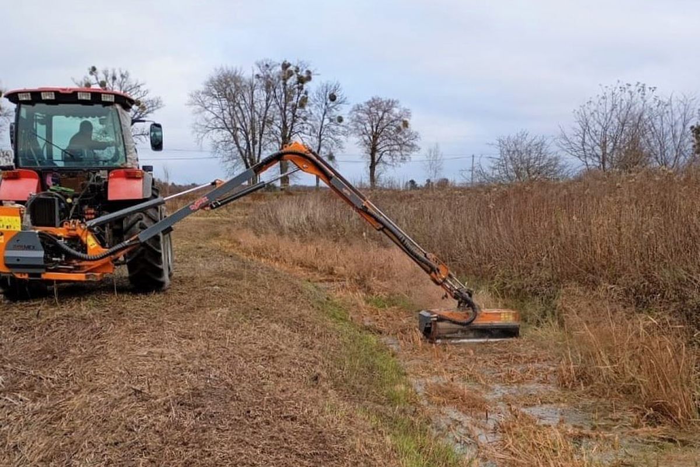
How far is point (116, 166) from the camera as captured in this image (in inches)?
266

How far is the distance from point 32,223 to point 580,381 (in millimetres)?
5419

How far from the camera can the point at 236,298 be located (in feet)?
21.9

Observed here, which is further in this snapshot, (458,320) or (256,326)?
(458,320)

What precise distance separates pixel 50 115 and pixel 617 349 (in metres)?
6.46

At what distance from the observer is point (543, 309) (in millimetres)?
7605

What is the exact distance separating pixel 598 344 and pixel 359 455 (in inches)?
122

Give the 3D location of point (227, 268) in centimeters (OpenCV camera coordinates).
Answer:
(-189, 55, 902)

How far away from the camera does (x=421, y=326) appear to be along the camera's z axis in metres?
6.62

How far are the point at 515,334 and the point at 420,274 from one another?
317cm

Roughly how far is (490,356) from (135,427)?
159 inches

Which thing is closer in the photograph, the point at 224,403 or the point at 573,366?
the point at 224,403

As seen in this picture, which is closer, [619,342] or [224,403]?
[224,403]

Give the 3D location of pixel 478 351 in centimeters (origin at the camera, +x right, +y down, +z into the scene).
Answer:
(140, 129, 639)

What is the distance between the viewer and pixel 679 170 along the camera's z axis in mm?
7484

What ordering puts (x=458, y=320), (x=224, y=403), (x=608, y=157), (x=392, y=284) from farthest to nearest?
(x=608, y=157), (x=392, y=284), (x=458, y=320), (x=224, y=403)

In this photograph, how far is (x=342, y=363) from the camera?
5.20 m

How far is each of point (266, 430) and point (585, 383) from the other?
10.5ft

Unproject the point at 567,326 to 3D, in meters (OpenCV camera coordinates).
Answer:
(2.50, 1.06, 6.68)

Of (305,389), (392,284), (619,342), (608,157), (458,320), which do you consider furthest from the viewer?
(608,157)

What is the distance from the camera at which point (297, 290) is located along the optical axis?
8391mm

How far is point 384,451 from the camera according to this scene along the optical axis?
11.2ft

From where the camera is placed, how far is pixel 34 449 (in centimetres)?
294
